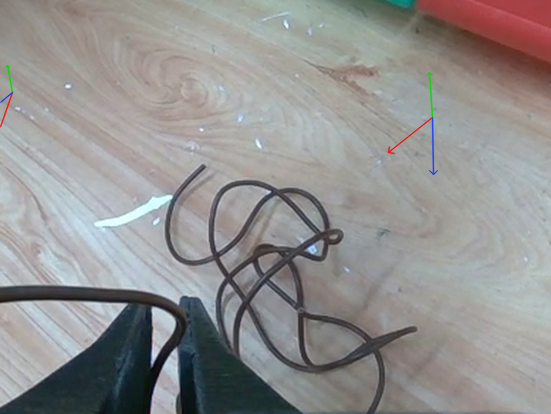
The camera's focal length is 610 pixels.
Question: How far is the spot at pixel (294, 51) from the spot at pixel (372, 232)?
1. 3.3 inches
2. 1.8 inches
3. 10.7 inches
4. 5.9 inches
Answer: 1

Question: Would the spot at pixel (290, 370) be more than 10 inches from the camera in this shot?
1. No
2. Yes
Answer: 1

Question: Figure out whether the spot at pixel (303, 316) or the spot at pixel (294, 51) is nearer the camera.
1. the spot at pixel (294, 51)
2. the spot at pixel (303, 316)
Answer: 2

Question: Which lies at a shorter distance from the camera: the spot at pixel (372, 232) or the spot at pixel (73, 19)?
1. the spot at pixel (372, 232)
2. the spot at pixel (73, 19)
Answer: 1

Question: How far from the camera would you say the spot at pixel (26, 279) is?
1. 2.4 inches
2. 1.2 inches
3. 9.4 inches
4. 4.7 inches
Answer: 3

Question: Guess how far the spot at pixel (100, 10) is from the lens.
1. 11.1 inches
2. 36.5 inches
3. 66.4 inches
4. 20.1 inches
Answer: 1

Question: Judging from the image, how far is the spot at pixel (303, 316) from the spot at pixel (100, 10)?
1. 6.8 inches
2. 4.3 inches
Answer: 1

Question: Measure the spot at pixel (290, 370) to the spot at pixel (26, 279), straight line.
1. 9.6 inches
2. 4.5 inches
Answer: 2

